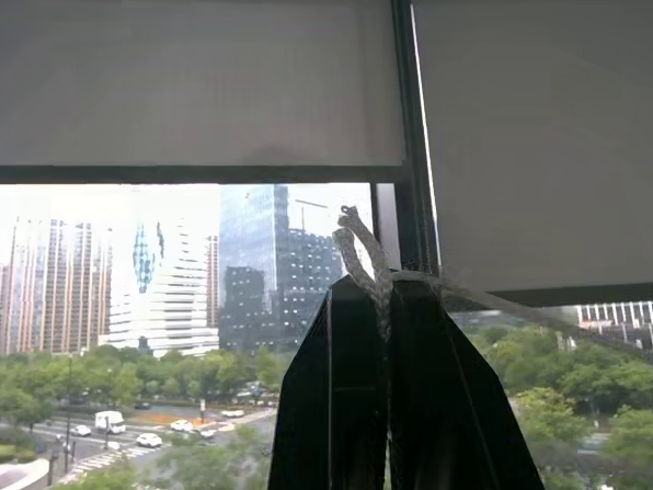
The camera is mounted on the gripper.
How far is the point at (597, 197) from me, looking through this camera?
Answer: 802 mm
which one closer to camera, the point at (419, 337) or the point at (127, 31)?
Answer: The point at (419, 337)
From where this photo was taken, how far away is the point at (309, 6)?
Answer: 835 mm
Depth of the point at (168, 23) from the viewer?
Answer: 817 mm
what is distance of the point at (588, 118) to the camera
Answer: 818 mm
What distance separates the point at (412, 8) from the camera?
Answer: 841 mm
